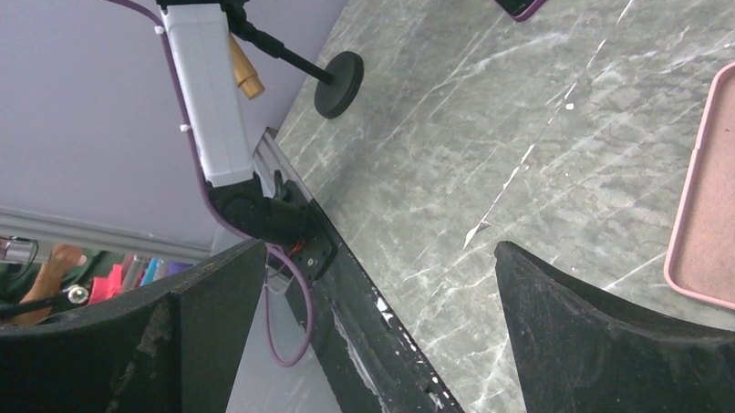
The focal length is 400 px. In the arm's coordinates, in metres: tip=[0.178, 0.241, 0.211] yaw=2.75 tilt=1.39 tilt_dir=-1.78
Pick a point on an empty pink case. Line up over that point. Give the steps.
Empty pink case: at (730, 180)
Spot straight below the gripper: (590, 311)
Gap right in the image ≈ 0.099 m
Gap up in the image ≈ 0.066 m
Image right, in the arm's axes = (cos(yaw), sin(yaw)) = (cos(2.75), sin(2.75)) = (-0.924, 0.382)
Image up, in the arm's axes = (-sin(yaw), cos(yaw)) = (-0.382, -0.924)
Move = gap right × image right + gap up × image up = 0.099 × (-0.924, 0.382) + 0.066 × (-0.382, -0.924) = (-0.117, -0.023) m
Target = tip + move = (0.178, 0.241) + (-0.117, -0.023) = (0.061, 0.218) m
Length of the move = √((-0.117)² + (-0.023)²) = 0.119 m
Lined up to begin with (within 0.02 m)? 0.119 ≥ 0.02, so no
